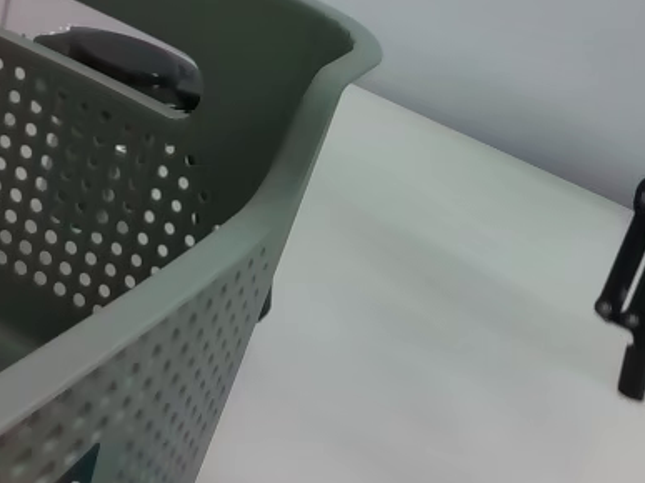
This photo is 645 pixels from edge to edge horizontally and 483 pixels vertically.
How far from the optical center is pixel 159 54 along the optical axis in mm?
472

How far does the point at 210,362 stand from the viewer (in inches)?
12.39

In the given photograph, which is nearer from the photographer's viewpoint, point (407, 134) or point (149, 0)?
point (149, 0)

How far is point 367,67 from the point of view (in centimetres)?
30.3

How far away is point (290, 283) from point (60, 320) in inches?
6.56

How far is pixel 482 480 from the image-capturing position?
1.553 ft

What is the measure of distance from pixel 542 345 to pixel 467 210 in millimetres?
168

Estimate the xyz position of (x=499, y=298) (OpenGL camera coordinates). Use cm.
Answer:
(11.1, -3.6, -63.8)

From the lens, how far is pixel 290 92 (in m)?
0.356

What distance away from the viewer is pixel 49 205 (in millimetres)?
420

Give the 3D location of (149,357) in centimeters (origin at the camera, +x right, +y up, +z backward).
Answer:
(-4.3, -2.9, -25.2)

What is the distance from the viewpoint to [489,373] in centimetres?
55.6

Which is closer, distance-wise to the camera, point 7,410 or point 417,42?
point 7,410

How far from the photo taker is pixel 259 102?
0.364 m

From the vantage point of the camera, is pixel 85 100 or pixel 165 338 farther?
pixel 85 100

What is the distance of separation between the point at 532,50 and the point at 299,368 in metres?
0.466

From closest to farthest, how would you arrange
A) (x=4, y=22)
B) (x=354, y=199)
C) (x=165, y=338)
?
(x=165, y=338) < (x=4, y=22) < (x=354, y=199)

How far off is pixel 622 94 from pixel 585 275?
0.213 meters

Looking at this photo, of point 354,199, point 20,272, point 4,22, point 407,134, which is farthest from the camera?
point 407,134

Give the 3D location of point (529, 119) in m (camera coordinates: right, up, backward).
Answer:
(0.181, 0.108, -0.885)

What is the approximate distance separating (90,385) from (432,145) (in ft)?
2.116

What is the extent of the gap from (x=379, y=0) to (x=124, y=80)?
0.499m

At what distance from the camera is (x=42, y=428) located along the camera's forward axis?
211 millimetres
